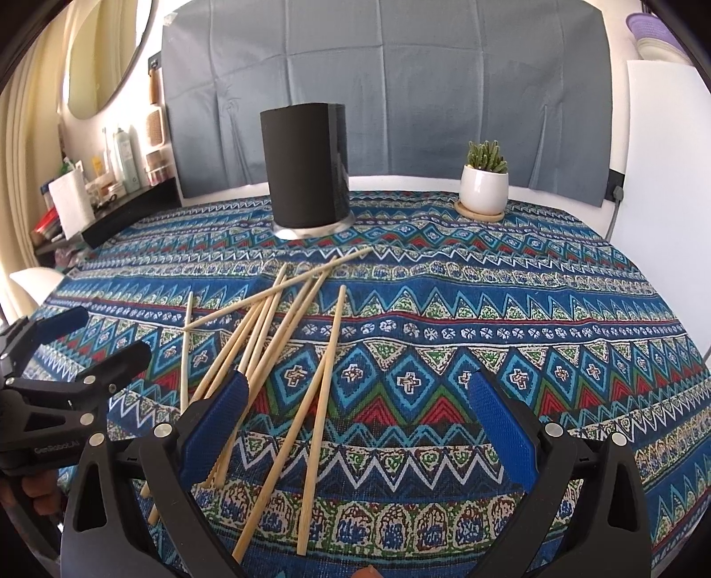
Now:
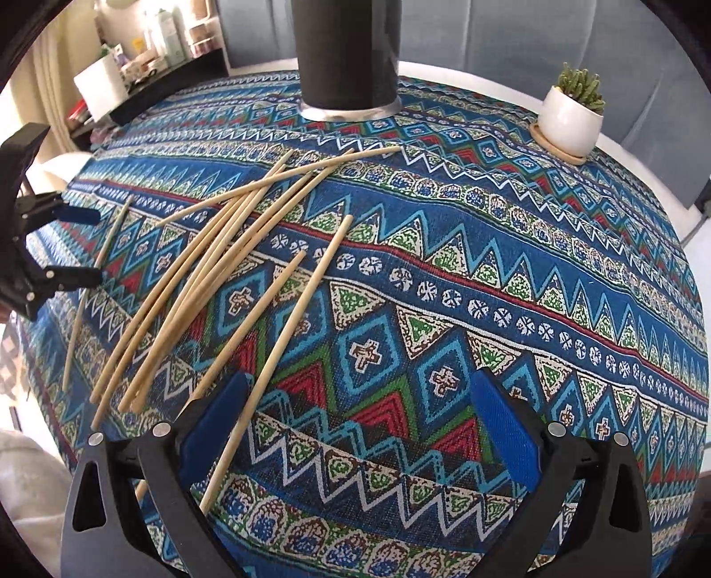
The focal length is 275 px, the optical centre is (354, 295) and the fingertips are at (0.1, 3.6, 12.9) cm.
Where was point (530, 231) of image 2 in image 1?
[481, 278]
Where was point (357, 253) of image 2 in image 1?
[374, 321]
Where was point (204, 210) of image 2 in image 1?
[226, 315]
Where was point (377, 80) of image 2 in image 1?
[336, 197]
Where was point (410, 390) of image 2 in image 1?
[449, 392]
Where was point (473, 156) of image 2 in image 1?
[423, 242]
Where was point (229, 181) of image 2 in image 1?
[241, 292]
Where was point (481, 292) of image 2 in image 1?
[466, 323]
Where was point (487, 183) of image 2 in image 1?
[441, 256]
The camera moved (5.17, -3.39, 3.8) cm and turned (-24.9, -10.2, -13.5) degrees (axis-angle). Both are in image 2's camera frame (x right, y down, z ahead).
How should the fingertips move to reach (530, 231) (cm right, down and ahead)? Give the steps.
Same point in image 1: (481, 278)
Lens distortion: too large to triangulate
Depth by eye: about 15.8 cm
Right of the camera: about 12.2 cm
Down from the camera: about -4.4 cm
Offset = (right, down, depth) - fingertips = (12.2, -4.4, 15.8) - (0.1, 3.6, 12.9) = (12.1, -8.0, 2.9) cm
Between the fingers? no
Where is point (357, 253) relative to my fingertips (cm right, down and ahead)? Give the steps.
Same point in image 1: (374, 321)
Lens distortion: small
Corrected for the turn = (374, 321) rotated by (24.9, 10.2, 13.5) degrees = (435, 208)
Shift in x = 435 - 357 = 78 px
Pixels from centre = 435 - 354 = 81 px
Depth = (focal length * move right - pixels from centre * move ahead) / shift = (275 * 5.17 - 81 * 3.8) / 78 = (1421.75 - 307.8) / 78 = 1113.95 / 78 = 14.3 cm
Right of the camera = (x - centre x) * depth / focal length = (357 - 354) * 14.3 / 275 = 0.2 cm
Down from the camera = (y - centre y) * depth / focal length = (253 - 295) * 14.3 / 275 = -2.2 cm
Offset = (right, down, depth) - fingertips = (0.2, -2.2, 14.3) - (0.1, 3.6, 12.9) = (0.1, -5.8, 1.4) cm
Between the fingers? no
